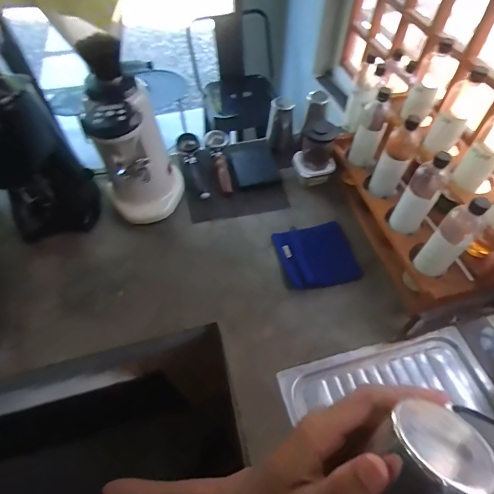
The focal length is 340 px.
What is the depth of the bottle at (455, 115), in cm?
74.7
